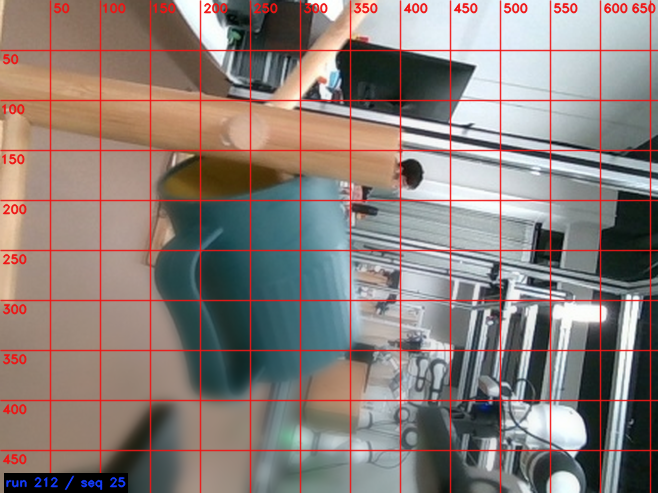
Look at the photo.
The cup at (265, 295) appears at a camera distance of 219 millimeters.
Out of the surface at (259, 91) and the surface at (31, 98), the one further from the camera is the surface at (259, 91).
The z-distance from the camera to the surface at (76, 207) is 548 millimeters.
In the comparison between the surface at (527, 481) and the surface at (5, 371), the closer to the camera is the surface at (5, 371).
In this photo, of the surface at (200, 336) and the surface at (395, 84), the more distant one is the surface at (395, 84).
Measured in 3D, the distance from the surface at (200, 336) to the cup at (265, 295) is 28 millimeters.
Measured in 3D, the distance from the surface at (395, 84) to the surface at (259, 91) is 635 millimeters.
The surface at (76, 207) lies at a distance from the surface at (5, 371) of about 157 millimeters.
